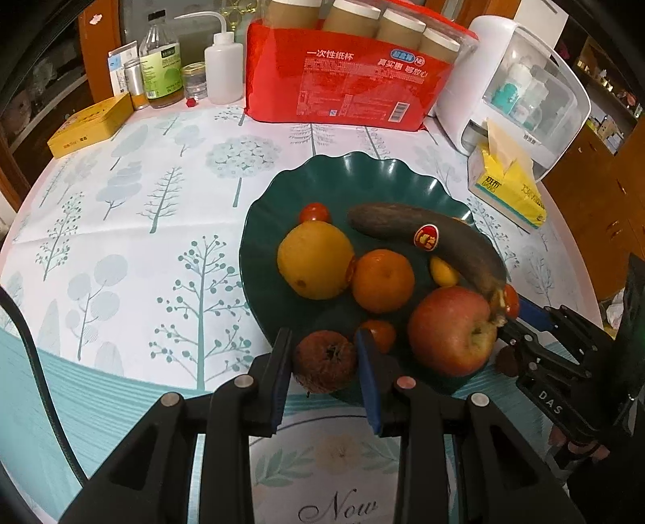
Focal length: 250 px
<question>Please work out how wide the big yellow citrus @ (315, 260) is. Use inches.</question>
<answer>~1.8 inches.</answer>
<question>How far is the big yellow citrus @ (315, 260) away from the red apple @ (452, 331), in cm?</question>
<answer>~9.4 centimeters.</answer>
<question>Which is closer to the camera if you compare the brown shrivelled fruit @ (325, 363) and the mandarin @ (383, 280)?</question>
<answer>The brown shrivelled fruit.</answer>
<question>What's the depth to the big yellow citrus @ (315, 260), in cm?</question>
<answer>~14.8 centimeters.</answer>
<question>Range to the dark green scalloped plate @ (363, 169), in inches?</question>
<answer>~9.5 inches.</answer>
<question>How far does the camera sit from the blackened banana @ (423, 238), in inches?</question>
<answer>~6.9 inches.</answer>
